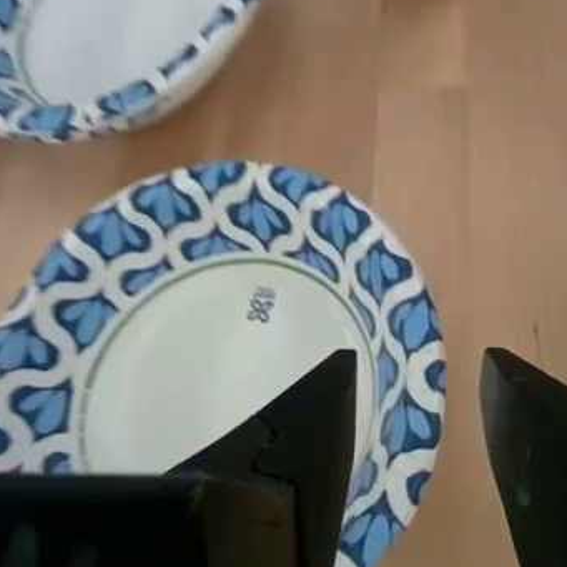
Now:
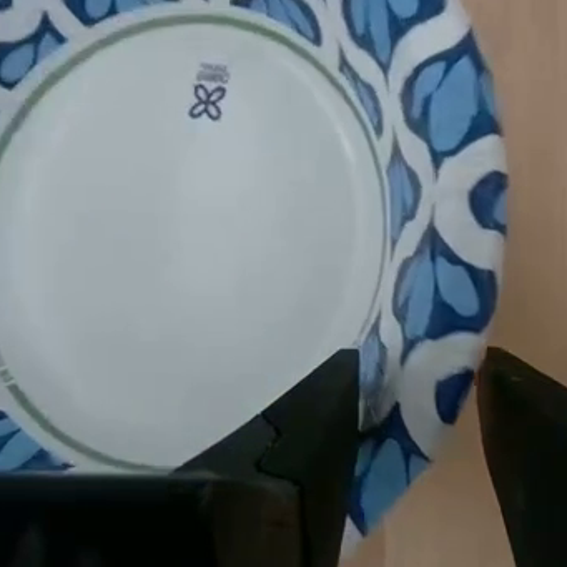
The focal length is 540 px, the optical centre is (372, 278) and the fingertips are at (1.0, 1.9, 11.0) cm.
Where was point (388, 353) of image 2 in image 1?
[378, 467]
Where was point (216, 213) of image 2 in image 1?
[255, 376]
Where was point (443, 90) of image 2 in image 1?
[411, 317]
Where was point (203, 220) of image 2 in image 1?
[245, 380]
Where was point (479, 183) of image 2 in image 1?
[430, 366]
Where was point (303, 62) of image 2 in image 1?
[325, 290]
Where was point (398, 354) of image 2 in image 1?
[384, 464]
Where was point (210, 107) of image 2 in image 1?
[261, 313]
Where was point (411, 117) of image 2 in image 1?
[393, 330]
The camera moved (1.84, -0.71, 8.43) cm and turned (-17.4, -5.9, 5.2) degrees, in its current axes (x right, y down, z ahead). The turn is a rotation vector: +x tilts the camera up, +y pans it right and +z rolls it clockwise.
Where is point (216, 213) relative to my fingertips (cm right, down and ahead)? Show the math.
Same point in image 1: (255, 376)
Lens distortion: small
With the camera's turn undone = (255, 376) rotated by (17.4, 5.9, -5.2) degrees = (315, 218)
Parallax in x = 315 − 216 = 99 px
Pixels from centre = 315 − 372 = -57 px
Depth = (focal length × move right − pixels from centre × move ahead) ÷ parallax = (540 × 1.84 − (-57) × 8.43) ÷ 99 = (993.6 − (-480.51)) ÷ 99 = 1474.11 ÷ 99 = 14.9 cm
Right of the camera = (x − centre x) × depth ÷ focal length = (216 − 372) × 14.9 ÷ 540 = -4.3 cm
Down from the camera = (y − centre y) × depth ÷ focal length = (213 − 278) × 14.9 ÷ 540 = -1.8 cm
Offset = (right, down, depth) − fingertips = (-4.3, -1.8, 14.9) − (1.0, 1.9, 11.0) = (-5.3, -3.7, 3.9) cm
Would closing now pinch that exact spot? no
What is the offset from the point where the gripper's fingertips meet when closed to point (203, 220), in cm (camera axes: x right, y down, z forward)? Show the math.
Same point in image 1: (245, 380)
Lens distortion: small
With the camera's turn undone = (245, 380) rotated by (17.4, 5.9, -5.2) degrees = (306, 223)
Parallax in x = 306 − 203 = 103 px
Pixels from centre = 306 − 372 = -66 px
Depth = (focal length × move right − pixels from centre × move ahead) ÷ parallax = (540 × 1.84 − (-66) × 8.43) ÷ 103 = (993.6 − (-556.38)) ÷ 103 = 1549.98 ÷ 103 = 15.0 cm
Right of the camera = (x − centre x) × depth ÷ focal length = (203 − 372) × 15.0 ÷ 540 = -4.7 cm
Down from the camera = (y − centre y) × depth ÷ focal length = (220 − 278) × 15.0 ÷ 540 = -1.6 cm
Offset = (right, down, depth) − fingertips = (-4.7, -1.6, 15.0) − (1.0, 1.9, 11.0) = (-5.7, -3.5, 4.0) cm
Would closing now pinch that exact spot? no
